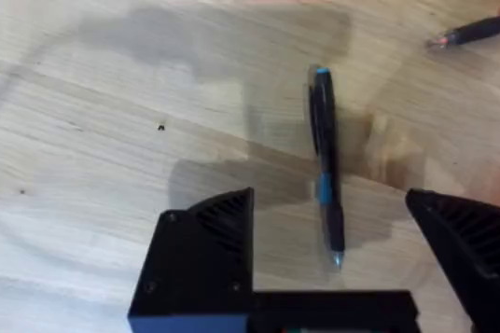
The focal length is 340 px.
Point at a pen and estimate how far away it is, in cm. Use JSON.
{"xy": [323, 106], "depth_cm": 21.8}
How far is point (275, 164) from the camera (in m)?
0.23
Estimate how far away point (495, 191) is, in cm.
26.6
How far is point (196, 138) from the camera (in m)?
0.22
